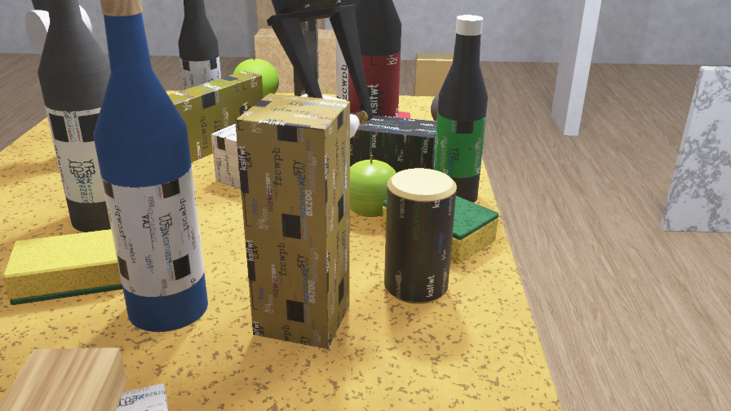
more distant: the point at (661, 256) or the sponge seen at (62, 267)	The point at (661, 256)
the box seen at (296, 215) vs the bottle seen at (462, 112) farther	The bottle
the can seen at (418, 235) depth value	61.6 cm
distance camera to the point at (241, 286)	68.0 cm
depth offset the point at (182, 95) relative to the point at (103, 354)	52.0 cm
the point at (273, 242) camera distance	55.6 cm
